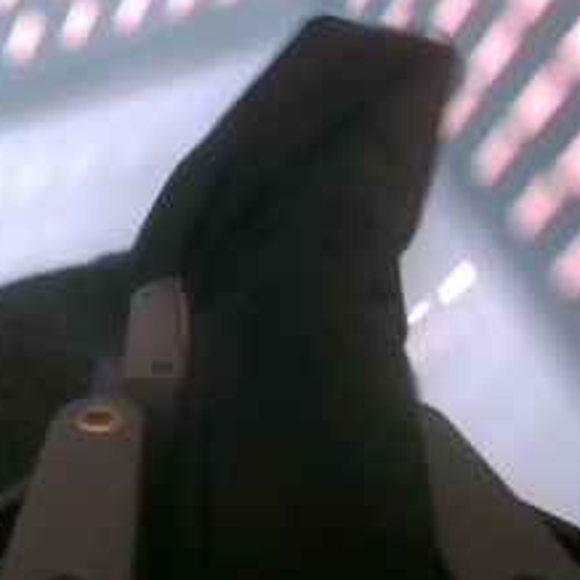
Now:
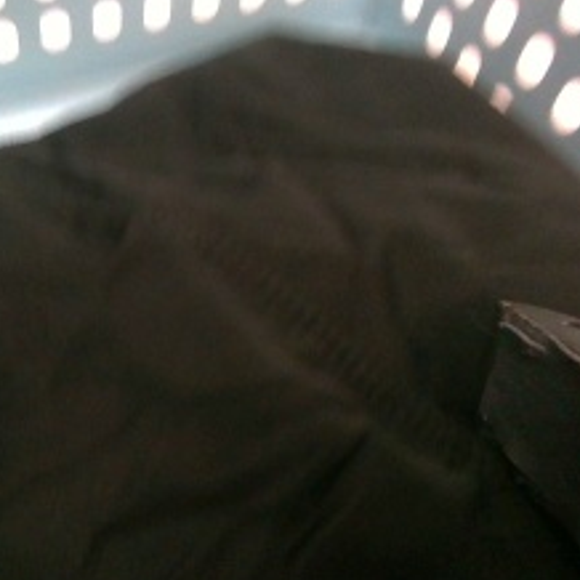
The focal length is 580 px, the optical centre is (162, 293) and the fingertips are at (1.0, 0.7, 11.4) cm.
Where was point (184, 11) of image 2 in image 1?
[156, 10]
